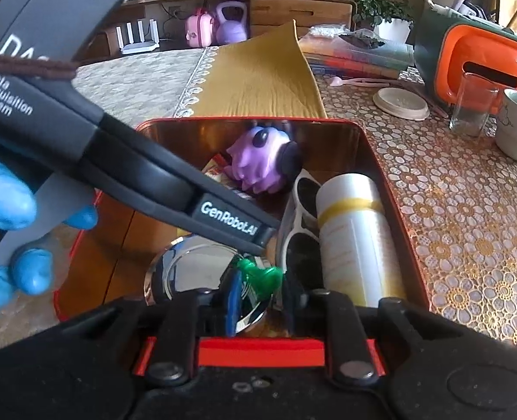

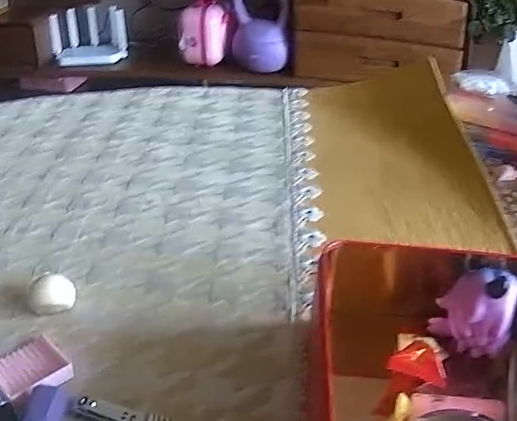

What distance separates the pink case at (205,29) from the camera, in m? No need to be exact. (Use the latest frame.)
1.74 m
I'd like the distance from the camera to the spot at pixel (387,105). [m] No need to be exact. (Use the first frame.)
0.40 m
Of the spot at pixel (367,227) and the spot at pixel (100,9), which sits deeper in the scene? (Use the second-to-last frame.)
the spot at pixel (367,227)
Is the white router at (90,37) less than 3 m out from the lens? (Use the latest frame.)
yes
